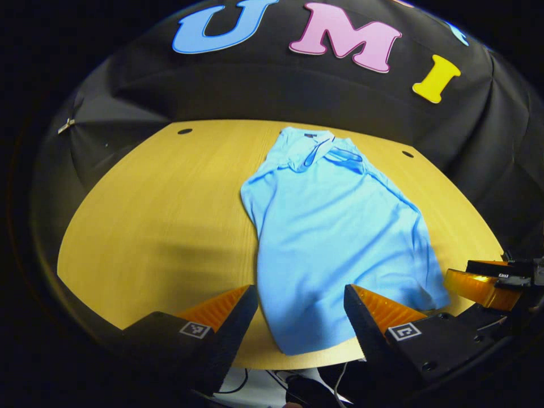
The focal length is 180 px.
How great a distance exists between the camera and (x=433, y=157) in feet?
1.960

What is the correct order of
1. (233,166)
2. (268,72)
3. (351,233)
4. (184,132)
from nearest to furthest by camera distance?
(351,233)
(233,166)
(268,72)
(184,132)

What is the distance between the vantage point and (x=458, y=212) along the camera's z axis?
0.281 metres

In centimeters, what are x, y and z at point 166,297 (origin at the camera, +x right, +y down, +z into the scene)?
(-13.0, 11.8, 16.0)

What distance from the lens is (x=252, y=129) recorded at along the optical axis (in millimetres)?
540

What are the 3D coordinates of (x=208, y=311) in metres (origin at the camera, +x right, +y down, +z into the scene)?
(-0.044, 0.075, 0.091)

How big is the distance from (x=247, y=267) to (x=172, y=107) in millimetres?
705

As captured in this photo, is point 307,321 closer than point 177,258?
Yes

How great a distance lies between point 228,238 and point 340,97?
1.979 ft

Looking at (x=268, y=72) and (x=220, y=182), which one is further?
(x=268, y=72)

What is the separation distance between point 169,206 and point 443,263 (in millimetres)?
466

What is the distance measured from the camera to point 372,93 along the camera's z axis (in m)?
0.452

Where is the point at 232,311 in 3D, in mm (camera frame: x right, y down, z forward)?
(-29, 76, 95)

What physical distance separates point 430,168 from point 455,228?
1.154ft

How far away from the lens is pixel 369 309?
0.282ft

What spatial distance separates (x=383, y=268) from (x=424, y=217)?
0.620 ft

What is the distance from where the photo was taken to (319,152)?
1.292ft

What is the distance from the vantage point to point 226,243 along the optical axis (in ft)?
0.743

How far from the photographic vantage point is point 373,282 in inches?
7.10

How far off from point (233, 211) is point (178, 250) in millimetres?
105

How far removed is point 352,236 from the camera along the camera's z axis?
0.237 meters

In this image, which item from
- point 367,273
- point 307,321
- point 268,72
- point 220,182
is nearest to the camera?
point 307,321
